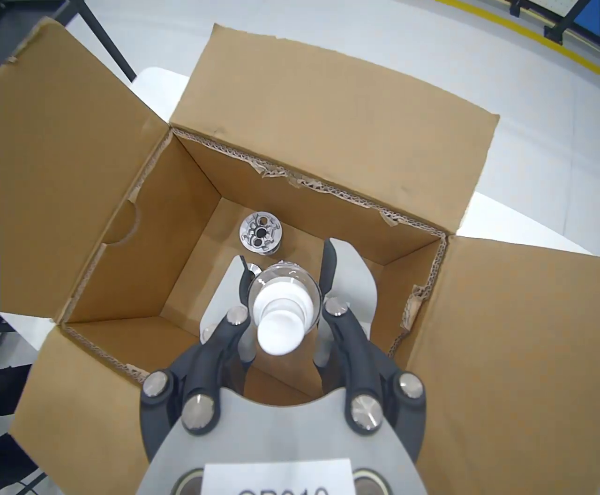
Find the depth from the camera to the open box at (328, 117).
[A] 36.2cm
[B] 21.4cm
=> B
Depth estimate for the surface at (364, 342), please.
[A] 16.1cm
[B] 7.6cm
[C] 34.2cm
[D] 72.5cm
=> B
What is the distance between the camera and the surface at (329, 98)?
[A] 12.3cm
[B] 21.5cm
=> B
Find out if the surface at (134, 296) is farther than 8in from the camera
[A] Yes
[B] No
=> A
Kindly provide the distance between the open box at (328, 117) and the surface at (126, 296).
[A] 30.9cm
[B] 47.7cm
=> A
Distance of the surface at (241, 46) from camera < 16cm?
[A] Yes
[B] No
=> B
